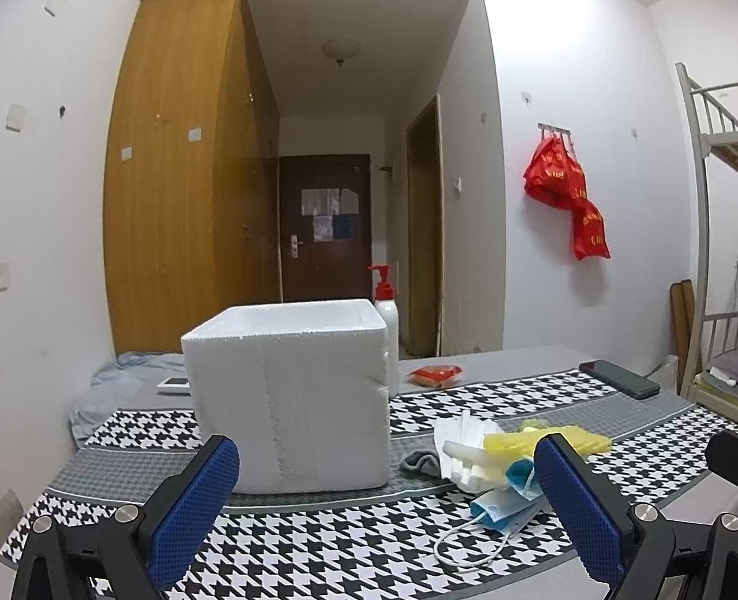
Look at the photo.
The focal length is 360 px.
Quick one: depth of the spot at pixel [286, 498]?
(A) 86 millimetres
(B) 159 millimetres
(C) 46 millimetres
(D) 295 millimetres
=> (D)
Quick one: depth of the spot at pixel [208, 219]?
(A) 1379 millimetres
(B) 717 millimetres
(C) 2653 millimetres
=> (A)
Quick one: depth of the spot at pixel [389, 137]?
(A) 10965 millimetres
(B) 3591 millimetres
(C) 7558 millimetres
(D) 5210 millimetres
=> (B)
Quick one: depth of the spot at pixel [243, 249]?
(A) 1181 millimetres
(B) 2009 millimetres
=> (B)
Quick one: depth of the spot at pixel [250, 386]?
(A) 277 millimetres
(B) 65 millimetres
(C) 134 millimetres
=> (A)
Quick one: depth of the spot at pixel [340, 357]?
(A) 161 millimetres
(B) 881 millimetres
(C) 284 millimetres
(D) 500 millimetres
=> (C)
